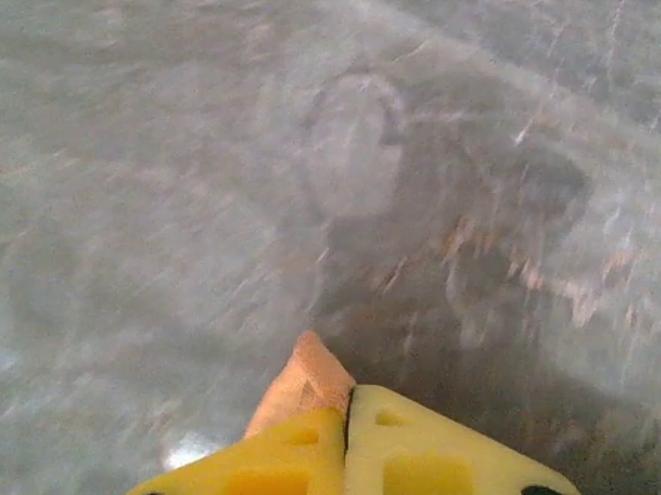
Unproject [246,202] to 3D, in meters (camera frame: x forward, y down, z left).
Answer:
(0.139, -0.011, 0.020)

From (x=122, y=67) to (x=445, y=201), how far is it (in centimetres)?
8.3

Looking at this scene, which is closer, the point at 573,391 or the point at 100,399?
the point at 573,391

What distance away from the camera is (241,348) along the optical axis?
0.147 m

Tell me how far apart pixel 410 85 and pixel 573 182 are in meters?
0.041

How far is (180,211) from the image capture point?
0.143 m

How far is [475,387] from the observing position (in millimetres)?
138

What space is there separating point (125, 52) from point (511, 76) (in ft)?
0.294

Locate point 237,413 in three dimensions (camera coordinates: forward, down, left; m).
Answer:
(0.151, 0.042, 0.023)

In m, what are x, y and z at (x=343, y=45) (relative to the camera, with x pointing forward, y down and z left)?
(0.128, -0.045, -0.003)

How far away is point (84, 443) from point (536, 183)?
0.440ft

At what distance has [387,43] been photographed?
126mm

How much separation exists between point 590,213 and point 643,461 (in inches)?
2.31

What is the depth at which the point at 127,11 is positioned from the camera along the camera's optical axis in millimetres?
135

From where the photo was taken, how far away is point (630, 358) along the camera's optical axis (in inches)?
5.13

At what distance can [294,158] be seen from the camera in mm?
135

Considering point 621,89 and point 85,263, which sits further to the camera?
point 85,263

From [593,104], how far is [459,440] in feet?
0.274

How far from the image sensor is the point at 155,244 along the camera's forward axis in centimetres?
14.6

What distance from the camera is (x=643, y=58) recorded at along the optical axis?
4.62 inches

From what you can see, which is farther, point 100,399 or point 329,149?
point 100,399
